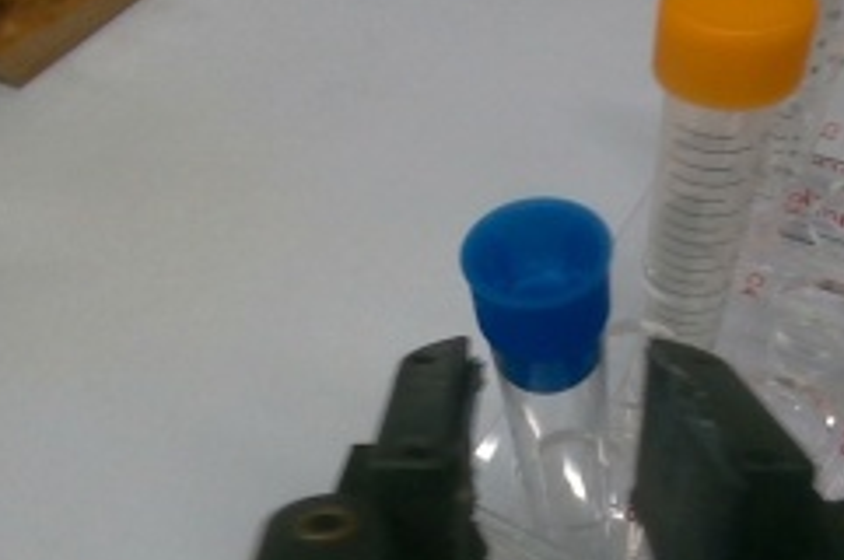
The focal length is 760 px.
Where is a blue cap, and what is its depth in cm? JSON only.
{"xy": [537, 250], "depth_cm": 8.3}
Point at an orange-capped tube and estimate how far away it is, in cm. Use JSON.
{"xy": [737, 5], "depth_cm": 9.9}
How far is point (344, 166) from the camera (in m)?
0.274
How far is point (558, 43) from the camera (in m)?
0.308
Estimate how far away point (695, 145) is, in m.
0.111
